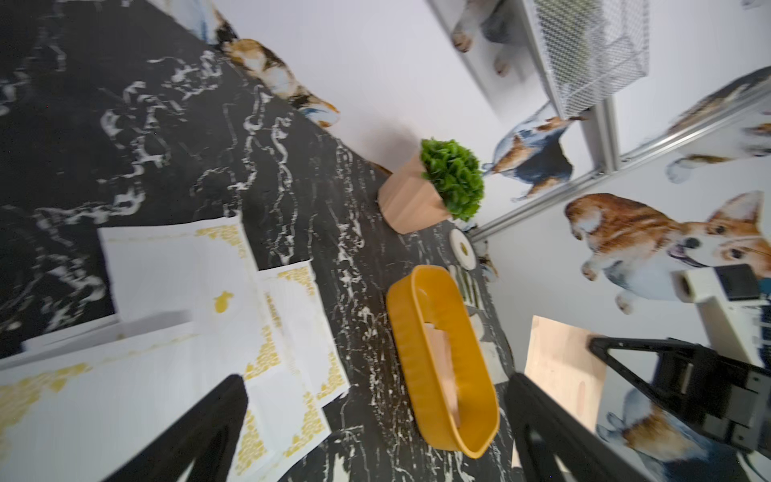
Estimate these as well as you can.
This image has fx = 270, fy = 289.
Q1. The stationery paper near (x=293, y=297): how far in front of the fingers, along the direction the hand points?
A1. 7 inches in the pointing direction.

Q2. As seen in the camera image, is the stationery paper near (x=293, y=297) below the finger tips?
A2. No.

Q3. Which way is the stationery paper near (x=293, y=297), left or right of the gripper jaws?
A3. left

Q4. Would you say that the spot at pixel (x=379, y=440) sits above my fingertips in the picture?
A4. No.

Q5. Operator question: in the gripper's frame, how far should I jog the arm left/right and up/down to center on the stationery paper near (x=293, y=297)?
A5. Move 4 inches to the left and 4 inches down.

